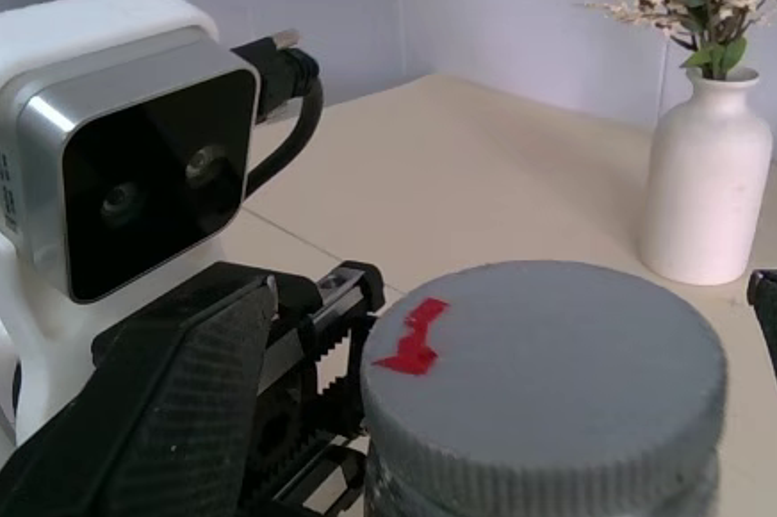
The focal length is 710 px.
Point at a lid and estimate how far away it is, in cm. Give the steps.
Location: (546, 362)
Edge pixels: (364, 391), (724, 391)
Size in pixels = 724 - 364 = 360 px
Physical size ≈ 4.3 cm
Depth = focal length * physical size / size in pixels = 710 * 4.3 / 360 = 8.5 cm
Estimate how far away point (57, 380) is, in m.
0.14
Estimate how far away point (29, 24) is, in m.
0.11
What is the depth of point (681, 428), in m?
0.08
